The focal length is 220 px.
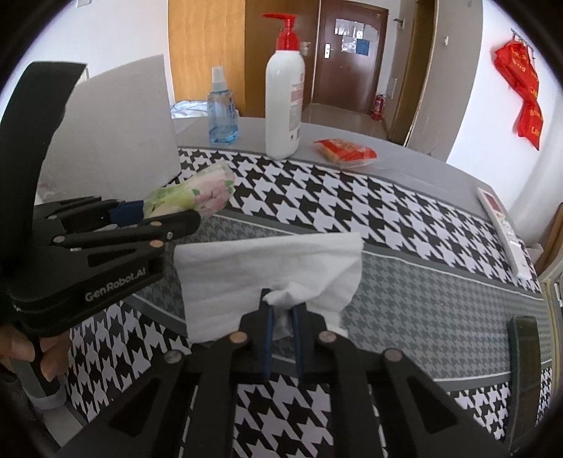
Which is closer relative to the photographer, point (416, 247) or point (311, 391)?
point (311, 391)

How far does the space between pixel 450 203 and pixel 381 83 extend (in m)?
3.533

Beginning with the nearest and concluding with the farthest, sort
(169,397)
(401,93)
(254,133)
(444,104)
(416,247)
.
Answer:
(169,397), (416,247), (254,133), (444,104), (401,93)

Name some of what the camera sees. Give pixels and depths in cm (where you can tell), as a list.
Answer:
- dark phone (524,370)
- white remote (500,226)
- white tissue sheet (267,268): 11.9 cm

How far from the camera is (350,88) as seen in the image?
8.903ft

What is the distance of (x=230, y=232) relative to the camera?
0.188 meters

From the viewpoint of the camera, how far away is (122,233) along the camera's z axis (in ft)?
0.295

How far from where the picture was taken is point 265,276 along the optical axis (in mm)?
119

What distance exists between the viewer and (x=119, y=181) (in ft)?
0.555

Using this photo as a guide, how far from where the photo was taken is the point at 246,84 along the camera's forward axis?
1067 mm

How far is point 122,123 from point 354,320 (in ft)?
0.858

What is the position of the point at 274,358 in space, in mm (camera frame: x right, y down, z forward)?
(-4, 75, 122)

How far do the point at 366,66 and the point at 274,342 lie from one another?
3759 millimetres

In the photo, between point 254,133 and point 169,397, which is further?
point 254,133

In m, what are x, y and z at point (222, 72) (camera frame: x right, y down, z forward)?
(-0.084, -0.235, 0.228)

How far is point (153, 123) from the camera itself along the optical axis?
0.570 feet

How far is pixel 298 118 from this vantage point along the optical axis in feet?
0.800

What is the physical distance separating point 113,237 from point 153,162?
0.157 metres
